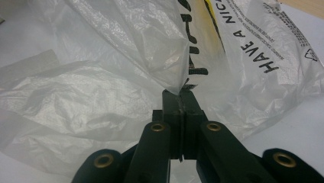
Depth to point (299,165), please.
5.4 cm
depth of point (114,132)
21.5 cm
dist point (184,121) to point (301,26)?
28.4 cm
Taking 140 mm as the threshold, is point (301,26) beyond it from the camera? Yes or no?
yes
